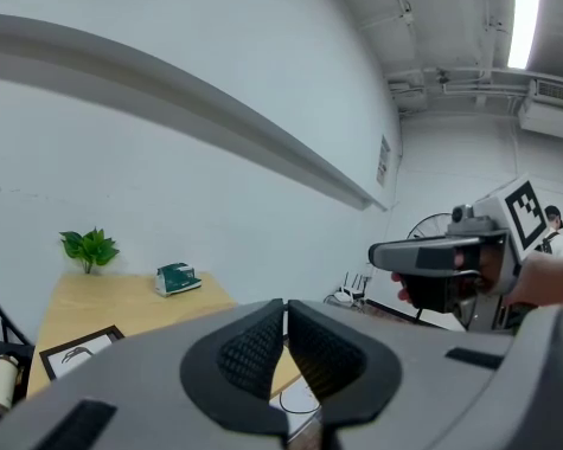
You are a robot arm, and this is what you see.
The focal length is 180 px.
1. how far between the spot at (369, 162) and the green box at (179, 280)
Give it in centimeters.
Between the spot at (369, 162) and the green box at (179, 280), the distance is 180.3 centimeters.
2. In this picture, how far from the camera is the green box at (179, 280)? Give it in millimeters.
The green box at (179, 280) sits 606 millimeters from the camera.
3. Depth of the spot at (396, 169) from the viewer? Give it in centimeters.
The spot at (396, 169) is at a depth of 247.2 centimeters.
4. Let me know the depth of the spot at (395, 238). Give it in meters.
The range from the camera to the spot at (395, 238) is 2.449 meters.
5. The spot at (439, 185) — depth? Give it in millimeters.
The camera is separated from the spot at (439, 185) by 2079 millimeters.
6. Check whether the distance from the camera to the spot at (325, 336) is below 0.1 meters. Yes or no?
Yes
